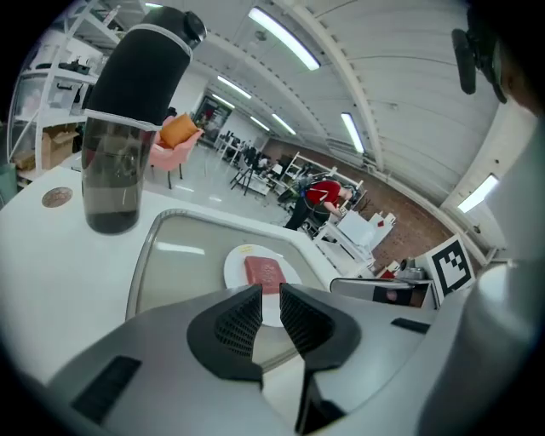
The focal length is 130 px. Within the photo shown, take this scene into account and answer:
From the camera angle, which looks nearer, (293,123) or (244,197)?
(244,197)

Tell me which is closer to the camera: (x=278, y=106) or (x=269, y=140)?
(x=278, y=106)

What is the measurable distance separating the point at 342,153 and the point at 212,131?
496.5cm

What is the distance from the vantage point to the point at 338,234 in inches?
48.85

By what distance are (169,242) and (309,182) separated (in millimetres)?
1690

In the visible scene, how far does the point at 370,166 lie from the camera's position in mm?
3004

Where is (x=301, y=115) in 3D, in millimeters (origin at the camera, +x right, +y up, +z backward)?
(927, 3412, -3499)

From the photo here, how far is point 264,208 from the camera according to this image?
300.6cm

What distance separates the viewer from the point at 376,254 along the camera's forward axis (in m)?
2.777

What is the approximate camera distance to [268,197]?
3.966 meters

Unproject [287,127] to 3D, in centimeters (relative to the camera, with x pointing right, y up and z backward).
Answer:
(55.6, 349.3, -426.2)

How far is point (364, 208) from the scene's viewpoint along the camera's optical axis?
3214 millimetres

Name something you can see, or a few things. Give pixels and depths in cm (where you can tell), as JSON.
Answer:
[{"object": "meat", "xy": [265, 271], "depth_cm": 19.7}, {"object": "small round coaster", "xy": [57, 197]}]

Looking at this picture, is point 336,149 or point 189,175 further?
point 336,149

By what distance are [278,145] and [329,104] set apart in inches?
137.90

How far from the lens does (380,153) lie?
2480 millimetres

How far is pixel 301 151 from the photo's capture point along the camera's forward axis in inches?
202.39

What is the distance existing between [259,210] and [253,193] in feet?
3.108
